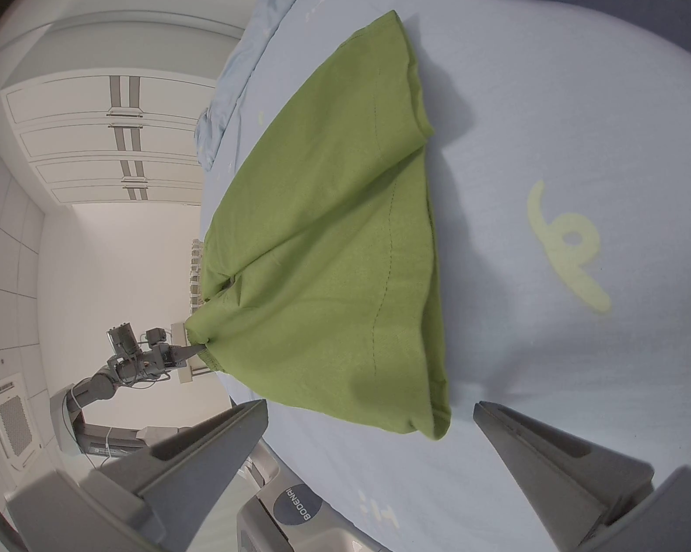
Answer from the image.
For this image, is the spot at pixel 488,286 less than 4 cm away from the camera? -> No.
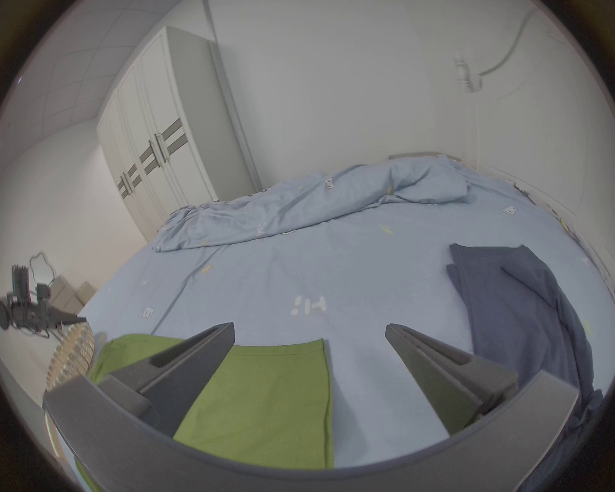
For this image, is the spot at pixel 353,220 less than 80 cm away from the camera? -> Yes.
